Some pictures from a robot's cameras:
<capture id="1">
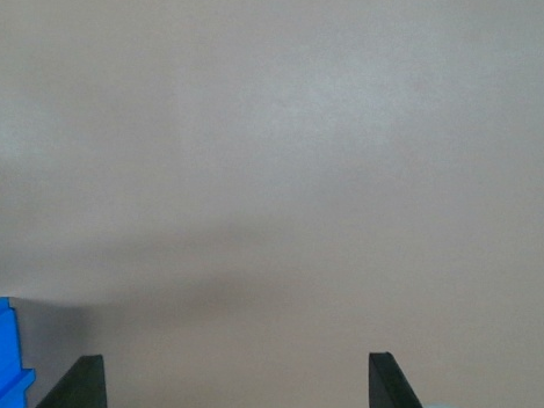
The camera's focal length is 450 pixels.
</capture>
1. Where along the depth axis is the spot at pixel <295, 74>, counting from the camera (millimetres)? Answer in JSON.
{"estimate_mm": 631}
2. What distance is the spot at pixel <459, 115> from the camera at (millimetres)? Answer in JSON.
{"estimate_mm": 635}
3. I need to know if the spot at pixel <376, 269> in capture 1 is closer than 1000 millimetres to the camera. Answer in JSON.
{"estimate": true}
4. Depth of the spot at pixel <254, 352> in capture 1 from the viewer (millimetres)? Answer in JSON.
{"estimate_mm": 681}
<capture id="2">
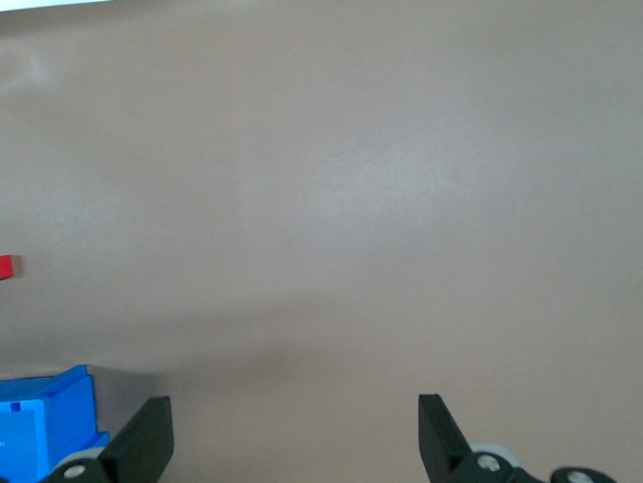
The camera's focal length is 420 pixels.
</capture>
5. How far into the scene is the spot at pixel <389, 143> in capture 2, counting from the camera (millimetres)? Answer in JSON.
{"estimate_mm": 672}
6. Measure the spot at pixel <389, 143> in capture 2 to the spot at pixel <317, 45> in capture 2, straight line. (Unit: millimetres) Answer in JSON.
{"estimate_mm": 195}
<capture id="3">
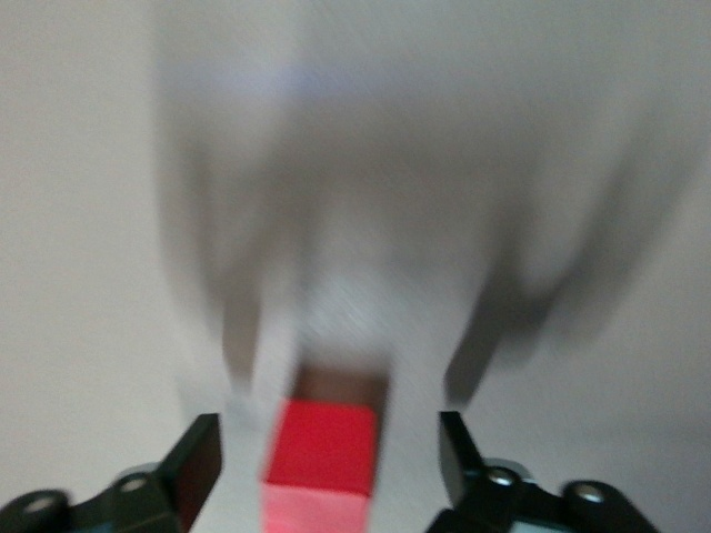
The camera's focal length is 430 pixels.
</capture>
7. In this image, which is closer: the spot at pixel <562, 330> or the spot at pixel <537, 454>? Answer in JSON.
{"estimate": "spot at pixel <562, 330>"}
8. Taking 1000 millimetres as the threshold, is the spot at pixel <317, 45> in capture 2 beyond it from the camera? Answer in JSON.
{"estimate": false}
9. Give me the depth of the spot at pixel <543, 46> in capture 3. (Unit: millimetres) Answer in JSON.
{"estimate_mm": 106}
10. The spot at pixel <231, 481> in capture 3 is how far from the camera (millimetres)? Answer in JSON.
{"estimate_mm": 190}
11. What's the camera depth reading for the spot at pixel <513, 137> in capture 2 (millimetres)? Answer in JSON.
{"estimate_mm": 667}
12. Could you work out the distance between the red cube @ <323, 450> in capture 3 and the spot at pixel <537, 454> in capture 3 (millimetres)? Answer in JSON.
{"estimate_mm": 84}
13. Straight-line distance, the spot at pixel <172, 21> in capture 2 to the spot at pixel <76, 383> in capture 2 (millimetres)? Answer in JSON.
{"estimate_mm": 591}
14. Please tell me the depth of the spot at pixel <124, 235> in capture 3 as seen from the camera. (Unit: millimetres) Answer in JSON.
{"estimate_mm": 142}
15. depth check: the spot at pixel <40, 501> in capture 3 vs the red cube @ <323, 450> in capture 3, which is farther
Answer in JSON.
{"estimate": "red cube @ <323, 450> in capture 3"}
